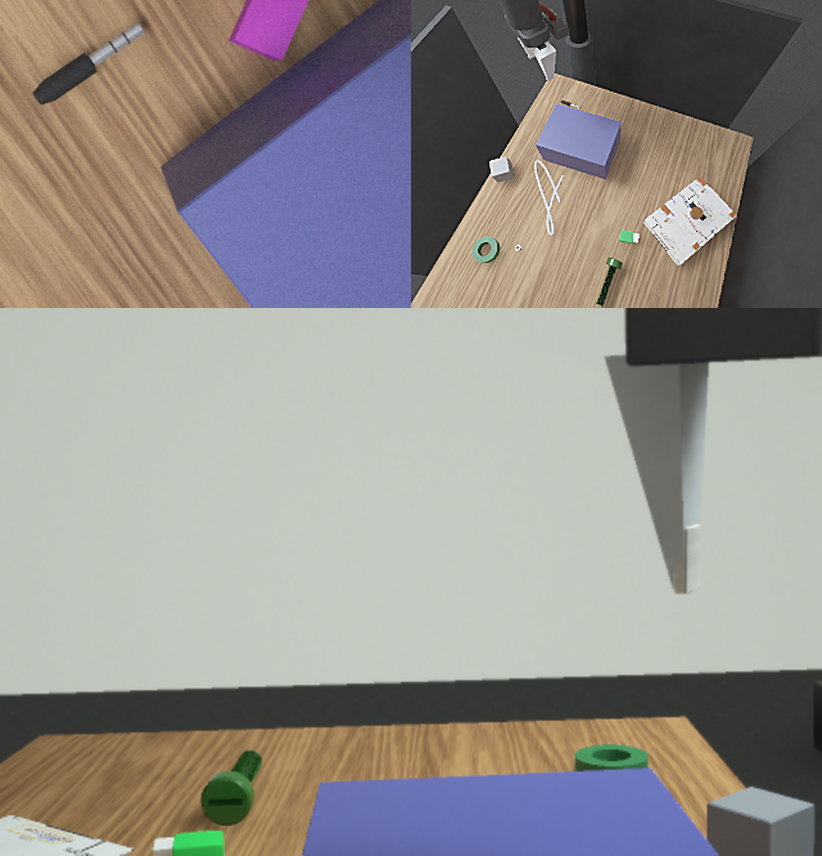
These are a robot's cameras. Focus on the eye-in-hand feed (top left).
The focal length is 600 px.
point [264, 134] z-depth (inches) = 8.7
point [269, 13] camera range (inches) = 11.0
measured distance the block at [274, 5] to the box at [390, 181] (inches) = 4.2
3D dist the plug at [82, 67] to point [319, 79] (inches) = 4.3
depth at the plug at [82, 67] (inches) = 10.9
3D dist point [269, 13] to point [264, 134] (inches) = 3.3
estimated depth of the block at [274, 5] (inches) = 11.0
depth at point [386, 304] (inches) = 8.8
